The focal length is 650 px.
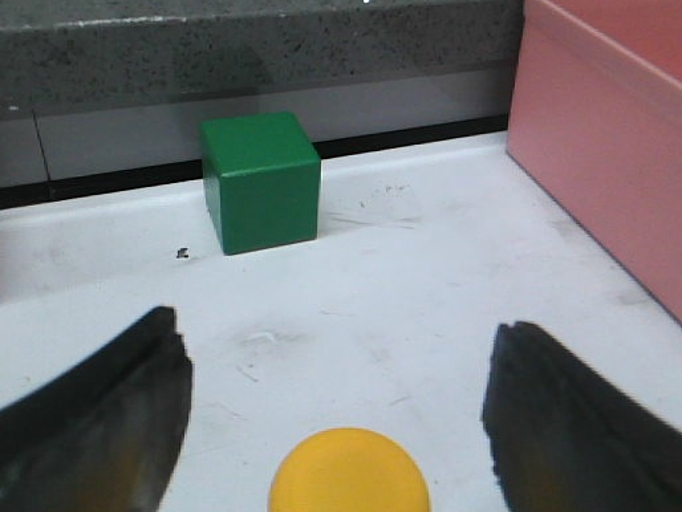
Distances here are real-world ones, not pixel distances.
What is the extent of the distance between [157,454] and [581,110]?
287 millimetres

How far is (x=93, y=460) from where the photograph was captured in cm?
8.1

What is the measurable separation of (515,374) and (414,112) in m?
0.308

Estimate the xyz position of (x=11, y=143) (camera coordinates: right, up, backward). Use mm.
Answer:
(-160, 55, -317)

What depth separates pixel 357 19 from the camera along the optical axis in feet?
1.090

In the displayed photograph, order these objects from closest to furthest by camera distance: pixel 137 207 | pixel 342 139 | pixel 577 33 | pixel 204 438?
pixel 204 438, pixel 577 33, pixel 137 207, pixel 342 139

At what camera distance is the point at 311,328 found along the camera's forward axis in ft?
0.957

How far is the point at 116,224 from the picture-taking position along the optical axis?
33.3cm

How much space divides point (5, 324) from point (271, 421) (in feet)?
0.403

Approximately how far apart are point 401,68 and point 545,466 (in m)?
0.303

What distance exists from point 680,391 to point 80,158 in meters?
0.302

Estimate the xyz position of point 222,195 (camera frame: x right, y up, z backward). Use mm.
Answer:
(-54, 28, -298)

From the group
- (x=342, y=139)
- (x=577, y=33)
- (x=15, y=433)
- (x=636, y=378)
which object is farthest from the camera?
(x=342, y=139)

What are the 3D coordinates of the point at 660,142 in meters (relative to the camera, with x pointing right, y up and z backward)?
(0.139, 0.049, -0.280)

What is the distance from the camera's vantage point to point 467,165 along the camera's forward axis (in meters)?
0.394

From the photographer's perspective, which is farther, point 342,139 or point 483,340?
point 342,139

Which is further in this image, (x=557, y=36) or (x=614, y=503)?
(x=557, y=36)

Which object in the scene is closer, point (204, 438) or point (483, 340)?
point (204, 438)

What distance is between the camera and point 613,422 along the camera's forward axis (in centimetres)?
8.1

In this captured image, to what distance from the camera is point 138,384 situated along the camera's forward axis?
3.62 inches

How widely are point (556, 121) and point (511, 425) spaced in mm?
275

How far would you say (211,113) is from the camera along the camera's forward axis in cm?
34.2

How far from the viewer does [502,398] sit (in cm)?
10.8
